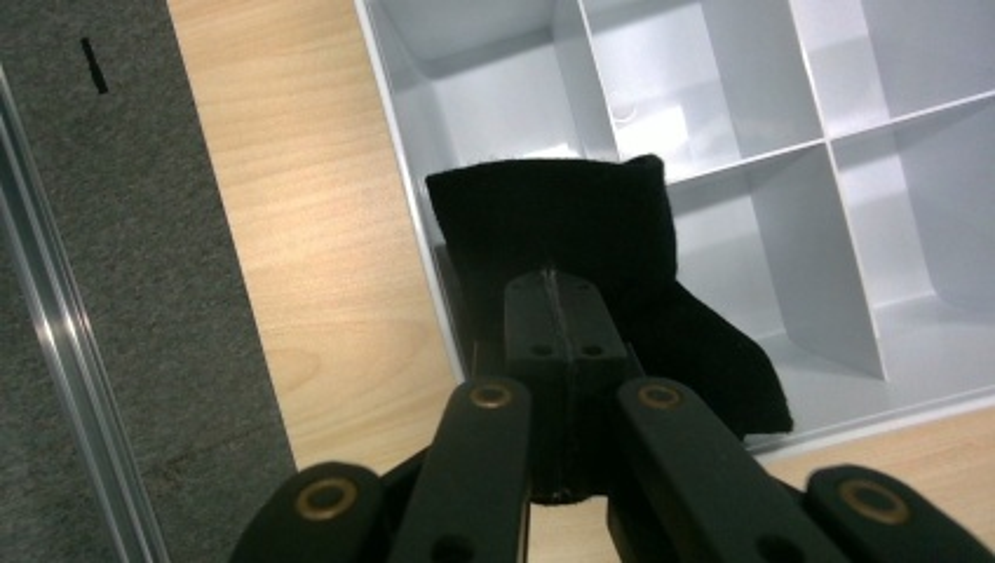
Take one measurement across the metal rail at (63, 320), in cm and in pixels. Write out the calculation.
Actual size ~ 9.1 cm
Edges: (35, 330), (84, 314)
Size in the image = sqrt((84 - 35)**2 + (330 - 314)**2) = 52 px
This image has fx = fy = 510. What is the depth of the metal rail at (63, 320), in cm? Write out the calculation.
Depth = focal length * actual size / size in the image = 510 * 9.1 / 52 = 89.2 cm
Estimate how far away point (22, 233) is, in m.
0.939
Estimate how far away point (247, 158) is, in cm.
21.7
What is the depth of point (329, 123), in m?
0.215
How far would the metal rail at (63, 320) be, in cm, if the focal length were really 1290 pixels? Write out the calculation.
Depth = focal length * actual size / size in the image = 1290 * 9.1 / 52 = 225.8 cm
